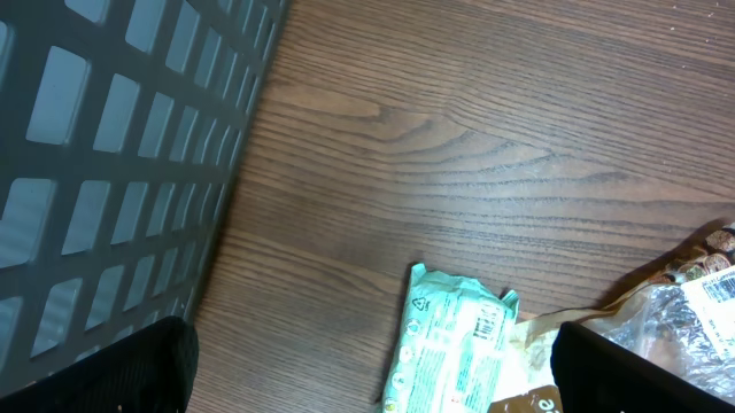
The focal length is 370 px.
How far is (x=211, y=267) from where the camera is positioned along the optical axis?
0.293 m

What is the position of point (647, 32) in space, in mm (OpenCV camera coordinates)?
(201, -127, 267)

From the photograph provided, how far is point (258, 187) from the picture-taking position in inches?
11.36

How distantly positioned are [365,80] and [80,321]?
0.225m

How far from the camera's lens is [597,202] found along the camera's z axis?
0.271m

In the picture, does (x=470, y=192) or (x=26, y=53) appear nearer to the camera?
(x=26, y=53)

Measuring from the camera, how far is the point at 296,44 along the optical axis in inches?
11.20

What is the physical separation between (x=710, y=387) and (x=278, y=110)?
0.348 m

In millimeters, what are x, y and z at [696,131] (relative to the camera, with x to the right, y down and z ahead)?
(236, -55, 266)

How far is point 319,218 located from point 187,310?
118 millimetres

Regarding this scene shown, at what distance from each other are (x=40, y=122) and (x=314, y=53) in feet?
0.667

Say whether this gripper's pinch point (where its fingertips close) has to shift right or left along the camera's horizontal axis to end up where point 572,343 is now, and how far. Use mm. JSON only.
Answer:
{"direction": "right", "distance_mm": 49}

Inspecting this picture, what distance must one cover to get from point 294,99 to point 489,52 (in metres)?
0.150

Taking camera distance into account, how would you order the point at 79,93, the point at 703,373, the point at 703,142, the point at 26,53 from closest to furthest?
the point at 26,53, the point at 79,93, the point at 703,373, the point at 703,142

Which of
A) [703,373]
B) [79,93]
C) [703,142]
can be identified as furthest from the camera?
[703,142]

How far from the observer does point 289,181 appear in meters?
0.287

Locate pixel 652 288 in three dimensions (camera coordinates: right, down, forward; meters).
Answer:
(0.188, 0.054, 0.244)

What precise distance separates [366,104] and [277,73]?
7.3 cm

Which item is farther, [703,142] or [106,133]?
[703,142]

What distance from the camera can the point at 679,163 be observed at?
0.267 m

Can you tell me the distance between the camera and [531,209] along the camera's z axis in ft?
0.902

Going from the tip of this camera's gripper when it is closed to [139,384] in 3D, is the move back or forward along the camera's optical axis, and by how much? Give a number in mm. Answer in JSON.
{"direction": "back", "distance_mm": 19}

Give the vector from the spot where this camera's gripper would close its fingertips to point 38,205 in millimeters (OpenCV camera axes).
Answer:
(-106, -34, 25)

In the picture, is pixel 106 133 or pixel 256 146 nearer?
pixel 106 133

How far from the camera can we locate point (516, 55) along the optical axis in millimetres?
274

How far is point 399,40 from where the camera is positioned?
0.916 feet

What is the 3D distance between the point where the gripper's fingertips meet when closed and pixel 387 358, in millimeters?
207
